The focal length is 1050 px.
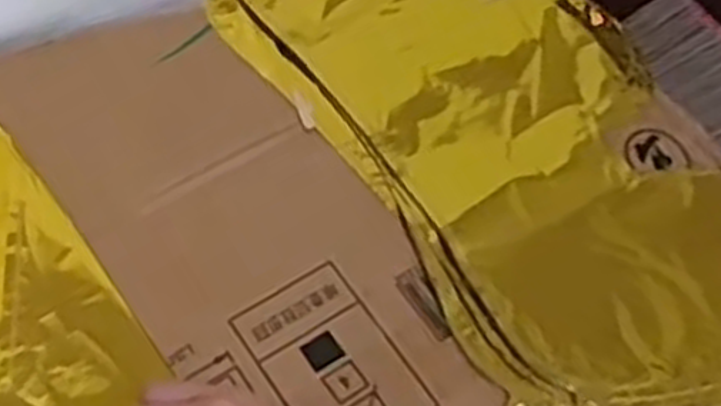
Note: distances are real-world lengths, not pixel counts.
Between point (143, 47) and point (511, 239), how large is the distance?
23.4 centimetres

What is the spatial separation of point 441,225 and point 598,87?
5.80 inches

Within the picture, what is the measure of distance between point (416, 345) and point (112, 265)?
0.525 ft

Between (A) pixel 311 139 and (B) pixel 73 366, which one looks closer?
(B) pixel 73 366

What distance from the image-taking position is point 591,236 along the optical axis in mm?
597

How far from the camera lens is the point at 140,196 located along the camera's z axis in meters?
0.55

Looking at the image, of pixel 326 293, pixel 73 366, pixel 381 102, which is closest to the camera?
pixel 73 366

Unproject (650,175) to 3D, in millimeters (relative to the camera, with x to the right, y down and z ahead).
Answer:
(164, -17, 642)

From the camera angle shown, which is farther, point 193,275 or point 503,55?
point 503,55

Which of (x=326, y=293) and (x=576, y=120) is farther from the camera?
(x=576, y=120)

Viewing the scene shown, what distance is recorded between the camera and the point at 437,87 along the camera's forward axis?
0.62m

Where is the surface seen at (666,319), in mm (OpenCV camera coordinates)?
(156, 59, 589)

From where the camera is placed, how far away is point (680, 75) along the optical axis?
1.07 m

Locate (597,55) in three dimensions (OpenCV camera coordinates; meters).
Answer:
(0.144, -0.092, 0.676)

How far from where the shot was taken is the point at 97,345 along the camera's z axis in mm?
510

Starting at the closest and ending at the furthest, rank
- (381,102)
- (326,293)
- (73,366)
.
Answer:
(73,366), (326,293), (381,102)

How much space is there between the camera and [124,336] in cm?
51.6

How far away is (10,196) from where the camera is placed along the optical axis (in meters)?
0.53

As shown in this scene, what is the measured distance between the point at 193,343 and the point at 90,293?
57mm

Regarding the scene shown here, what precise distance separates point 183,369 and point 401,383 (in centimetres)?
10.9

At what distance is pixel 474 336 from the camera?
0.56 m

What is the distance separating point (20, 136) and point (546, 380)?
0.30 m

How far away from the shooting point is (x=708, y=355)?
589 millimetres
